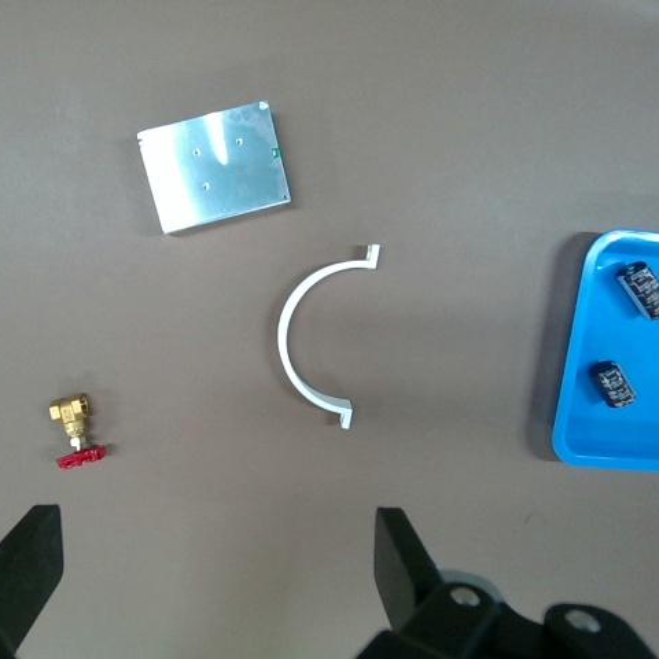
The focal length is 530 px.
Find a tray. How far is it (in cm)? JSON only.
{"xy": [577, 411], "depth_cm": 61.1}
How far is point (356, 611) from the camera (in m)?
0.643
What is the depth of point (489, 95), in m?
0.555
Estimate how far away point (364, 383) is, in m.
0.598
